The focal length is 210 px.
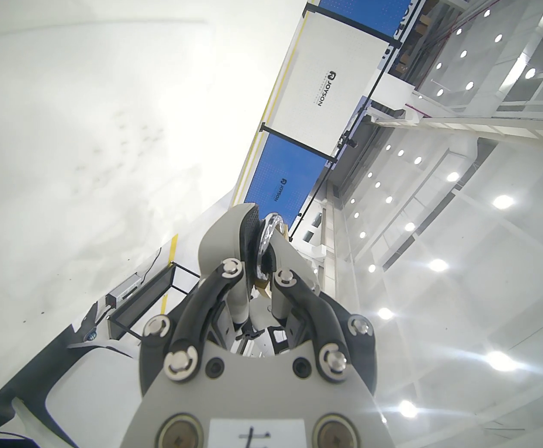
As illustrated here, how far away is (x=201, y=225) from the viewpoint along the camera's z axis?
2552 mm

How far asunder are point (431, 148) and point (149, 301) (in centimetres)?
1119.2

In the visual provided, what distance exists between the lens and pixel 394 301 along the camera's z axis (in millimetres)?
7870

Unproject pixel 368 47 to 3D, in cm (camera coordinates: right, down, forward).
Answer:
(104.3, -189.0, 212.8)

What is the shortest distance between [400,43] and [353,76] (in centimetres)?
51.9

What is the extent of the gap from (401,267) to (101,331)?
30.559ft

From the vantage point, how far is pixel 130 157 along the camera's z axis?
0.22 m

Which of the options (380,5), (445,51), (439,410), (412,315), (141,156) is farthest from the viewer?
(445,51)

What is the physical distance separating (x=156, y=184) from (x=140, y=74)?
14.7cm

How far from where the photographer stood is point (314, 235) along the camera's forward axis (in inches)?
403.90

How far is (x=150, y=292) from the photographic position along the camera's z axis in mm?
1926

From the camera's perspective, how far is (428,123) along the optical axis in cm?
816.1

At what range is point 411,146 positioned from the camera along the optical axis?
9520 mm

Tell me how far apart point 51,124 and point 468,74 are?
11327mm

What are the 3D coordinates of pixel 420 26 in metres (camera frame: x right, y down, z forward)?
(6.464, -8.509, 8.202)

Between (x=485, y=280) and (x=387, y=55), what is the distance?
734.8 cm

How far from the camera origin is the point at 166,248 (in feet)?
6.46

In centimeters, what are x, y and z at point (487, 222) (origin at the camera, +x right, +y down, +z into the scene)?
(685.8, -6.0, 630.0)

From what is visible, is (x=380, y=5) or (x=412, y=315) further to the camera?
(x=412, y=315)

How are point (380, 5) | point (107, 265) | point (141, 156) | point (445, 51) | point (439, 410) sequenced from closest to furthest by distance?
point (141, 156) < point (107, 265) < point (380, 5) < point (439, 410) < point (445, 51)

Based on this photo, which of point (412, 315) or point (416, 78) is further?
point (416, 78)

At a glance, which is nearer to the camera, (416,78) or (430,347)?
(430,347)

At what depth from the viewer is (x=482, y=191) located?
6.60 metres
